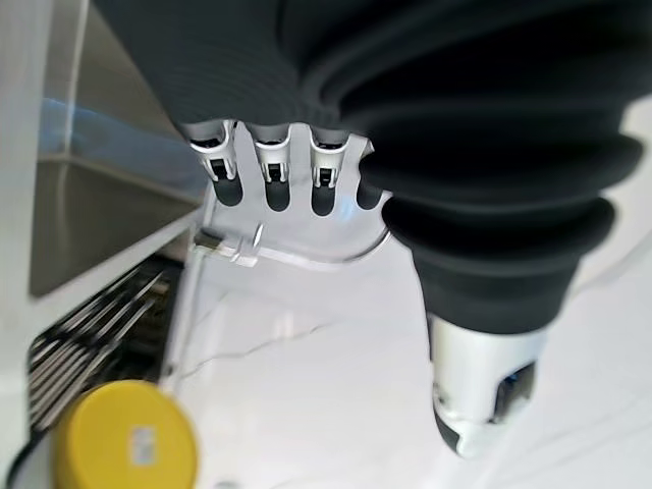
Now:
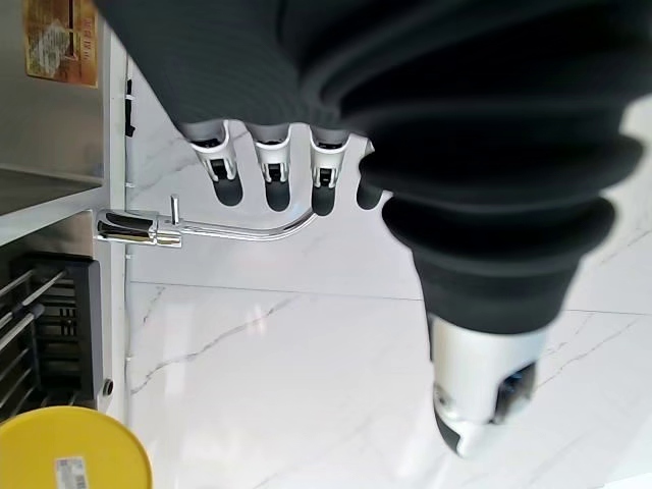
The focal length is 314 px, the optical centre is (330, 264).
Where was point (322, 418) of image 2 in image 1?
[338, 437]
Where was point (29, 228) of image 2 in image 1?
[159, 245]
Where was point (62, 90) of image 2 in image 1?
hidden
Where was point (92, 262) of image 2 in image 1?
[183, 268]
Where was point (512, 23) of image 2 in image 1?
on the gripper
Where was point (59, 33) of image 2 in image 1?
hidden
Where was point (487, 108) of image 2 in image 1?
on the gripper
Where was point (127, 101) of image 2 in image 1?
hidden
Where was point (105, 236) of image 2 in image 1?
[195, 248]
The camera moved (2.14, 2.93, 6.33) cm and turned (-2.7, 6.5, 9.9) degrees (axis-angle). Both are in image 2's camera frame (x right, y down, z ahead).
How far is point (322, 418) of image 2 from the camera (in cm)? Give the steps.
Match in image 1: (338, 437)
Lens distortion: small
Corrected for the turn = (338, 437) rotated by (2.7, -6.5, -9.9) degrees = (330, 417)
Parallax in x = 330 - 322 = 8 px, too small to triangulate
Estimated depth: about 80.9 cm
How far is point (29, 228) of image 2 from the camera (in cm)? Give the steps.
Match in image 1: (159, 245)
Lens distortion: small
Corrected for the turn = (159, 245) rotated by (2.7, -6.5, -9.9) degrees = (107, 263)
Parallax in x = 107 - 29 = 78 px
Pixels from centre = 107 - 330 = -223 px
Depth = (focal length * move right - pixels from centre * move ahead) / parallax = (314 * 2.14 - (-223) * 6.33) / 78 = (671.96 - (-1411.59)) / 78 = 2083.55 / 78 = 26.7 cm
